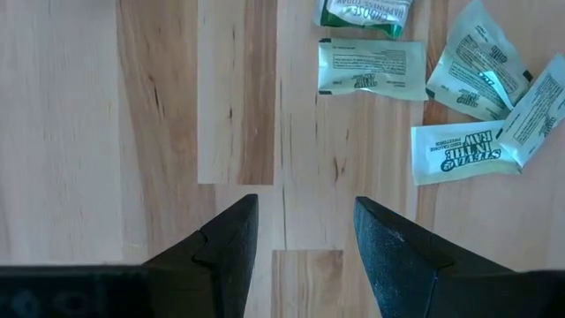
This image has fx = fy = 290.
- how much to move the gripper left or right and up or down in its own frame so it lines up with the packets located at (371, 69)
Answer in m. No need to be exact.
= right: 0.04, up: 0.05
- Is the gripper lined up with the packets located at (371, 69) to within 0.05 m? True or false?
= False
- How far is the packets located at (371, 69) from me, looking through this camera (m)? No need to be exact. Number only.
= 0.16
